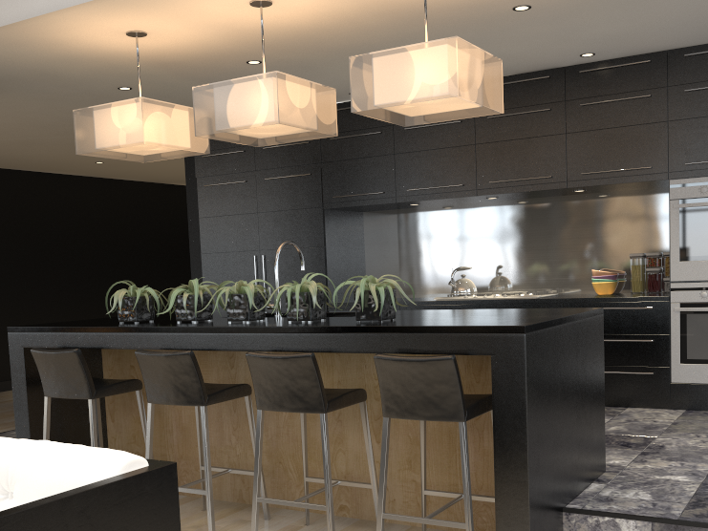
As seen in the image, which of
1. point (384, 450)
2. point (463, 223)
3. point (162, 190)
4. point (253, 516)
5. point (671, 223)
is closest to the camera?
point (384, 450)

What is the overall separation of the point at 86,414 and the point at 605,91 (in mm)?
4203

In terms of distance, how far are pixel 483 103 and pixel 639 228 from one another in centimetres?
324

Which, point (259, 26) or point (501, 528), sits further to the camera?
point (259, 26)

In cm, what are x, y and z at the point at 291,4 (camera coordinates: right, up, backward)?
(-33, 138, -465)

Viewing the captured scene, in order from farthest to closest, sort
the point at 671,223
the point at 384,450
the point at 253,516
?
the point at 671,223 > the point at 253,516 > the point at 384,450

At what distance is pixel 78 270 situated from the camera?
37.5ft

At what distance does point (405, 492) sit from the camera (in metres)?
4.21

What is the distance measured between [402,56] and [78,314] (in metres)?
8.63

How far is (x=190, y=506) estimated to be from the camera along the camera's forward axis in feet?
15.5

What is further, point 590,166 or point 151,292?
point 590,166

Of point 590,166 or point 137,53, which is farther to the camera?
point 590,166

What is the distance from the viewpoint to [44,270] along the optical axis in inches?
431

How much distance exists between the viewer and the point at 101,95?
264 inches

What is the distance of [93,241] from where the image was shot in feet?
38.3

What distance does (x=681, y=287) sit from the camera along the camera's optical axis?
5.92 meters

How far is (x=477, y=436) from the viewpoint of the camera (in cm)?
401

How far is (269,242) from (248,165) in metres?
0.73

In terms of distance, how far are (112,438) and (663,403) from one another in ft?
12.6

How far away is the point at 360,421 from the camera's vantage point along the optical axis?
4338 millimetres

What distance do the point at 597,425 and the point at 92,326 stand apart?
8.89 ft

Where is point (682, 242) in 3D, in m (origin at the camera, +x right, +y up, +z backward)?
(2.29, 0.16, -5.92)

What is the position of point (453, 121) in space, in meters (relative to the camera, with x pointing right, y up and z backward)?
(0.78, 1.12, -6.77)
